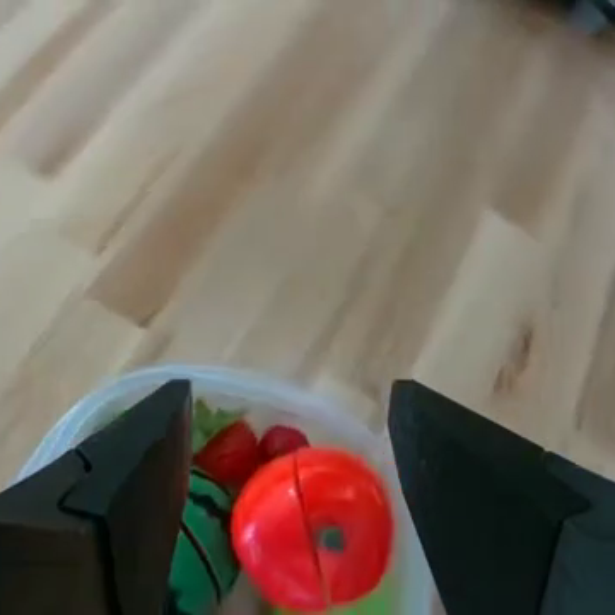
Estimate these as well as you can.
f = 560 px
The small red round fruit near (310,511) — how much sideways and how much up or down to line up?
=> right: 9 millimetres, down: 72 millimetres
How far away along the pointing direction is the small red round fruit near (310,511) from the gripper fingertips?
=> 56 millimetres
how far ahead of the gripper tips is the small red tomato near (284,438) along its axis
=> 113 millimetres
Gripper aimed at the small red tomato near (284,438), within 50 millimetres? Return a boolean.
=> false
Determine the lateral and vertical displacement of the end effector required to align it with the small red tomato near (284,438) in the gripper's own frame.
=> right: 4 millimetres, down: 79 millimetres
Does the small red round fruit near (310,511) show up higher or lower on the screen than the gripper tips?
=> lower
